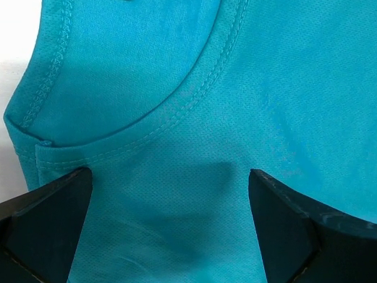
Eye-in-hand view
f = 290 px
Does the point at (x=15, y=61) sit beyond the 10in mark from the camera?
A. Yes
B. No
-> B
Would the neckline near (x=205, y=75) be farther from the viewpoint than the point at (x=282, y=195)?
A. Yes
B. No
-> A
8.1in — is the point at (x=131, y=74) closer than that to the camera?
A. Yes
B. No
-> A
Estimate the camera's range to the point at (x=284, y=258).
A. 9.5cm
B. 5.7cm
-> A
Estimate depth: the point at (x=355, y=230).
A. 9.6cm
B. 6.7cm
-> B
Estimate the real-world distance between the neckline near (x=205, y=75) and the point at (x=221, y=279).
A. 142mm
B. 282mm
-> A
